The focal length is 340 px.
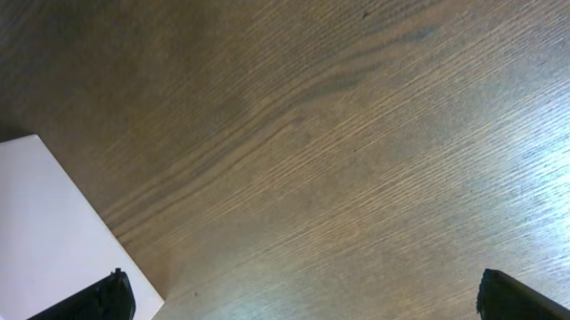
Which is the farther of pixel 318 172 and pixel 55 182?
pixel 55 182

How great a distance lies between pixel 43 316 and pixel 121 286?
0.073 feet

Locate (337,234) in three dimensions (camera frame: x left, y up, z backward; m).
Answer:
(-0.041, -0.057, -0.260)

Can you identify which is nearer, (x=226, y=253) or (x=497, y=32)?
(x=497, y=32)

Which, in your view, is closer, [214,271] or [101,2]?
[101,2]

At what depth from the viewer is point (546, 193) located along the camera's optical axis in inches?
8.55

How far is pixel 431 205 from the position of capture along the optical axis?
0.776 feet

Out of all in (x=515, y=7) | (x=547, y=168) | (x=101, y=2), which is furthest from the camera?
(x=101, y=2)

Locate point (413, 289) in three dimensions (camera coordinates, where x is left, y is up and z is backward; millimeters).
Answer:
(-100, -101, -260)

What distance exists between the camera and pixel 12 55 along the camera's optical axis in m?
0.277

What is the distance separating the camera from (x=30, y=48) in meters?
0.272

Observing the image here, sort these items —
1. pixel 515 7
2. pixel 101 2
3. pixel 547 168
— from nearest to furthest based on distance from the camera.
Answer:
1. pixel 515 7
2. pixel 547 168
3. pixel 101 2

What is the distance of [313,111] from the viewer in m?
0.236

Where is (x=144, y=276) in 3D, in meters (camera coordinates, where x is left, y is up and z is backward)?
(0.130, -0.108, -0.316)

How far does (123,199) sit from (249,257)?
0.392 ft

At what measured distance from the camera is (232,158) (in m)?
0.261

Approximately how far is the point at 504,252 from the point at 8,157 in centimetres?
37.5

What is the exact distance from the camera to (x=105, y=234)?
30.3 cm

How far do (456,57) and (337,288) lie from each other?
192 mm

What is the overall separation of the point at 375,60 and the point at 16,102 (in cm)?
29.1

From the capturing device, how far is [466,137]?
21.8 cm

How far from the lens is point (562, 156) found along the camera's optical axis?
208mm

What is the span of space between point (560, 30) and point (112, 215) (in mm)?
353
